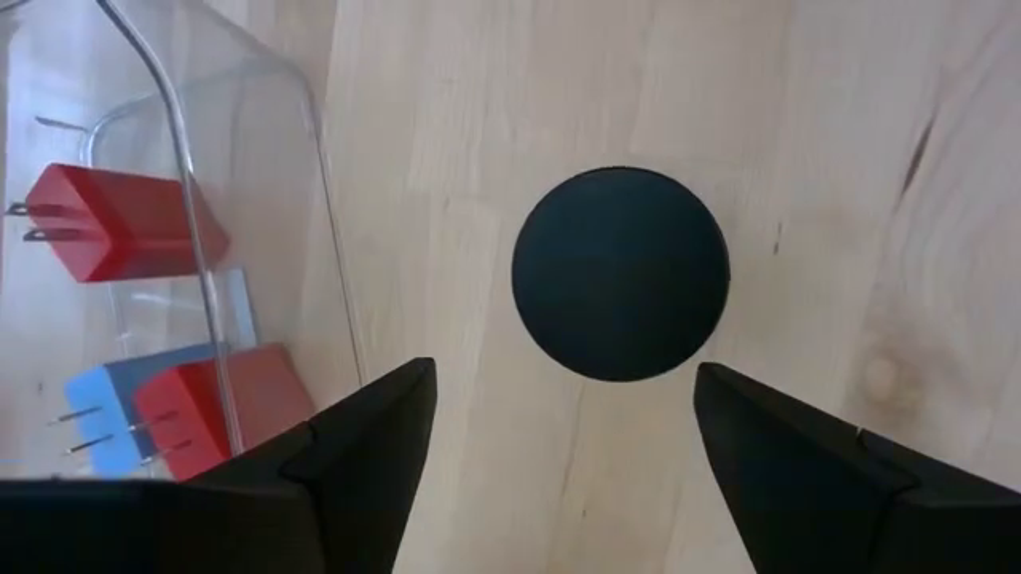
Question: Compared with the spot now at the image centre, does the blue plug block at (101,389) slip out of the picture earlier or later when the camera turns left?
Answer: later

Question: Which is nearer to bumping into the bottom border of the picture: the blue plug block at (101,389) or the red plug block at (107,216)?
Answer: the blue plug block

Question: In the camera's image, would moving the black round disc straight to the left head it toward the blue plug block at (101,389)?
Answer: yes

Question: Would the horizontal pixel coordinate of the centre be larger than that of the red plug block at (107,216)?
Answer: yes

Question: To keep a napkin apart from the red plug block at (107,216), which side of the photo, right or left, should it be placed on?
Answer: right

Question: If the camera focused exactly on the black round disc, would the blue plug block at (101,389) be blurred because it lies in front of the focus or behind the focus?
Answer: behind the focus

